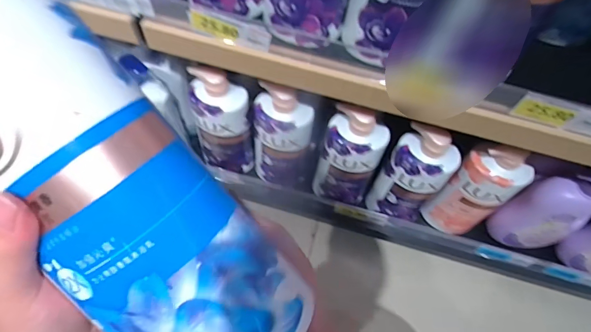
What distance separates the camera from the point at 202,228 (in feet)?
0.58

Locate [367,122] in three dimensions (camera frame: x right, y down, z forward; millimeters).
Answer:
(100, -61, 540)

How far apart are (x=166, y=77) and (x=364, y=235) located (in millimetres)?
481

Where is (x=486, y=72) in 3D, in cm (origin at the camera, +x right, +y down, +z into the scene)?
(19.5, -9.5, 39.5)

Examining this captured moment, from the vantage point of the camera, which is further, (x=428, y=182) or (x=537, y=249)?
(x=537, y=249)

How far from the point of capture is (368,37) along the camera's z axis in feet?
1.42

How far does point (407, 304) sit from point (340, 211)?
33.9 cm

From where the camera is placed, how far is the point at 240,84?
0.60m

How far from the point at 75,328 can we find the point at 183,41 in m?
0.39

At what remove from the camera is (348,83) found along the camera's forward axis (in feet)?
1.66

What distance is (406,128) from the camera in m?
0.58

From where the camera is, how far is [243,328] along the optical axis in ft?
0.60

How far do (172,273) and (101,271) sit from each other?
1.19 inches

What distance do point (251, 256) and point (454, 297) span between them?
81.4 centimetres

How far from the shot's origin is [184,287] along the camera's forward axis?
0.17 meters

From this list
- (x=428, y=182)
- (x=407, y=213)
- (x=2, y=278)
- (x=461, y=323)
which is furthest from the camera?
(x=461, y=323)

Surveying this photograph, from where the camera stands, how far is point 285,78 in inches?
21.22

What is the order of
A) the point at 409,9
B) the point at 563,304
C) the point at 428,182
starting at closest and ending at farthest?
the point at 409,9 < the point at 428,182 < the point at 563,304

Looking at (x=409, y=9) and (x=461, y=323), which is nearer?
(x=409, y=9)

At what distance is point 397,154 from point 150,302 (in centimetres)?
47.1

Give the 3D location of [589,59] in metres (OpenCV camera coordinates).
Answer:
(0.428, -0.155, 0.563)

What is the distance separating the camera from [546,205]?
60.7 centimetres

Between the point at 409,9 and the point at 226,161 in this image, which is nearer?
the point at 409,9
